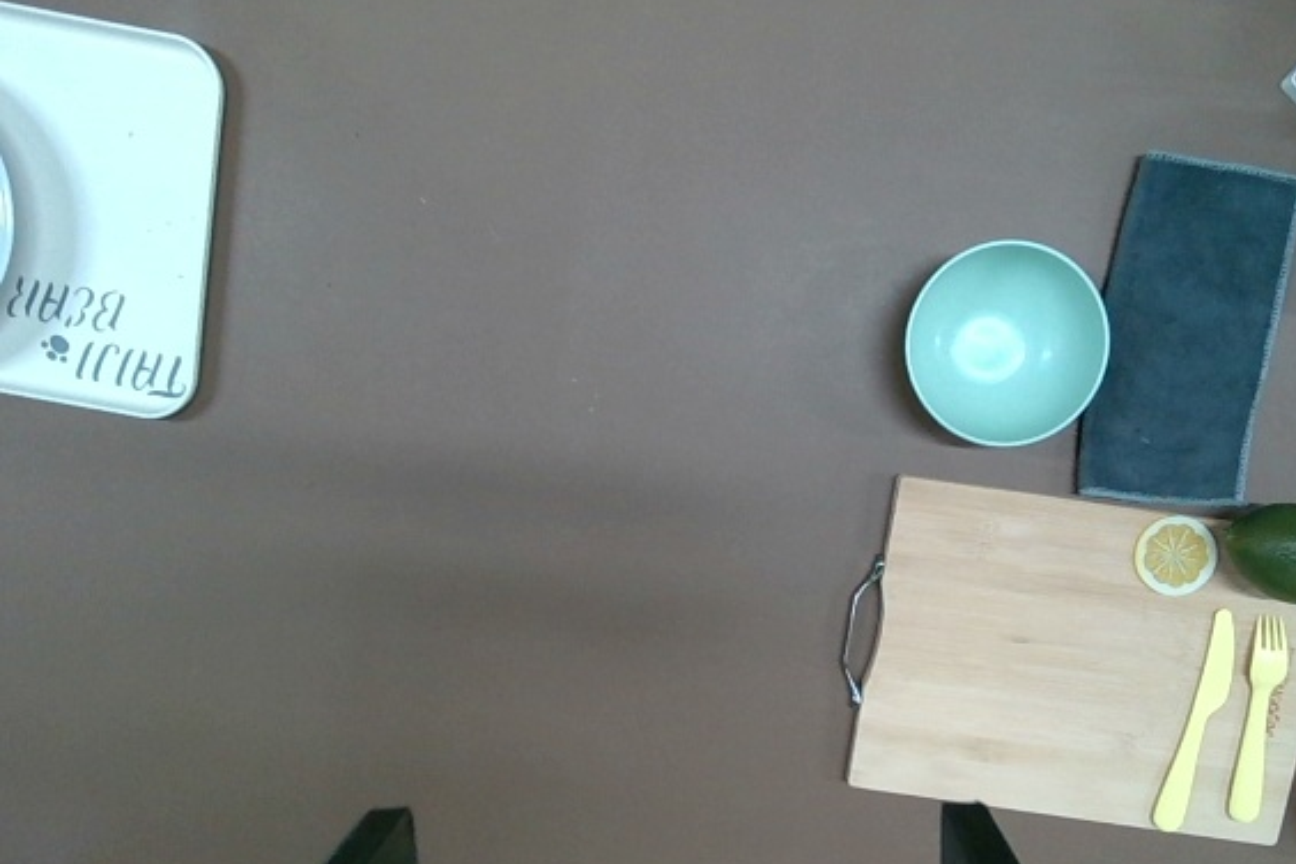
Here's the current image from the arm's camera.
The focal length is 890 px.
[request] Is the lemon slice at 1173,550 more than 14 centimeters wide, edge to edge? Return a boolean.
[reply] False
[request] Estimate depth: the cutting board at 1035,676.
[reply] 64.7 centimeters
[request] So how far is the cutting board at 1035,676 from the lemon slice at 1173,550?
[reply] 13.3 centimeters
